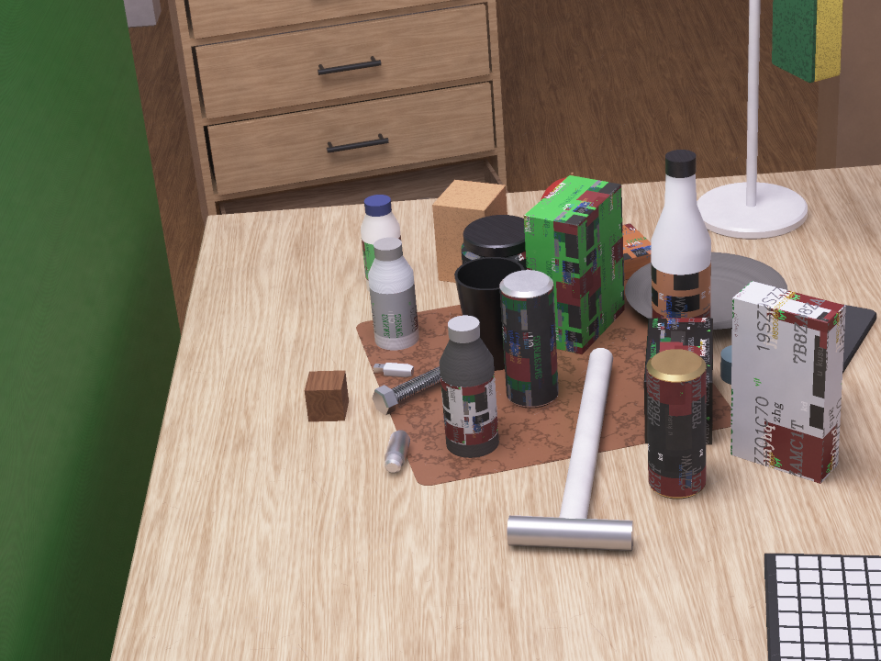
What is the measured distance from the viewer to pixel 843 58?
309.1cm

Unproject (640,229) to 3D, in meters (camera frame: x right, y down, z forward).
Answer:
(0.239, -0.122, 2.072)

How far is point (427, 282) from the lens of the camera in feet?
6.54

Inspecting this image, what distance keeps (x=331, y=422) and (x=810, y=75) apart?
0.62m

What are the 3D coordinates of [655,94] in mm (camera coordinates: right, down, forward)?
(502, -551, 4035)

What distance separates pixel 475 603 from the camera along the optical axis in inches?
58.42

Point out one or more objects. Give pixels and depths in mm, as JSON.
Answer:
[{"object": "plug", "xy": [396, 451], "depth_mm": 1660}, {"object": "box", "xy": [579, 257], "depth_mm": 1771}]

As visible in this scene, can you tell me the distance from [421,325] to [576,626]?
0.54 metres

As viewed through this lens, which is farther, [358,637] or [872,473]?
[872,473]

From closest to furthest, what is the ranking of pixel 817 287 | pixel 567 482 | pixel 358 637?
pixel 358 637 < pixel 567 482 < pixel 817 287

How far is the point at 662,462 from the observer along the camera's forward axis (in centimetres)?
157.4

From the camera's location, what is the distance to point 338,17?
3.21 metres

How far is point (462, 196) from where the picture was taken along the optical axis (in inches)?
77.15

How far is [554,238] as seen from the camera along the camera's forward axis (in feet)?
5.82

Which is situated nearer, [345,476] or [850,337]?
[345,476]

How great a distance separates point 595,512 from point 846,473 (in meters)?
0.24

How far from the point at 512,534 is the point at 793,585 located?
249 mm

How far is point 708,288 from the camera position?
5.732ft
